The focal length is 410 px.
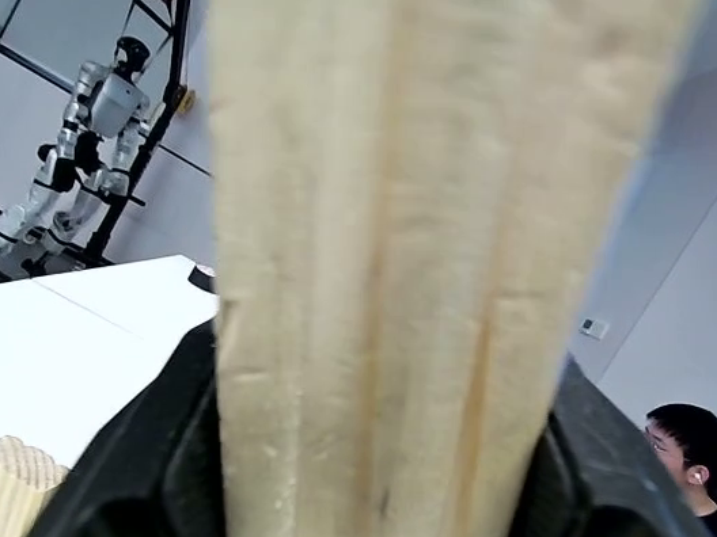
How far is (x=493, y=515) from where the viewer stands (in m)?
0.061

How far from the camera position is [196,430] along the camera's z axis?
56mm

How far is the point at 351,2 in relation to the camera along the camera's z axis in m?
0.048

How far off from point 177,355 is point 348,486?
0.119 feet

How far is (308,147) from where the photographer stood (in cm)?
5.2

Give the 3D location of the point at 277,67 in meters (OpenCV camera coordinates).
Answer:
(-0.010, -0.024, 0.051)

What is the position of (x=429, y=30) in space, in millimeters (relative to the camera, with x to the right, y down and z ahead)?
(8, -27, 48)

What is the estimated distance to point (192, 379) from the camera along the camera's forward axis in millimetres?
63

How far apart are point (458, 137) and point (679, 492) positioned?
0.057 m

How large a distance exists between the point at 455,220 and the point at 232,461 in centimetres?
4.6

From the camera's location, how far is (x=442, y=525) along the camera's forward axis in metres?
0.061

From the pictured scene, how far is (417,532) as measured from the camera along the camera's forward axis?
61 millimetres

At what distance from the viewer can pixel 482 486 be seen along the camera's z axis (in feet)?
0.193

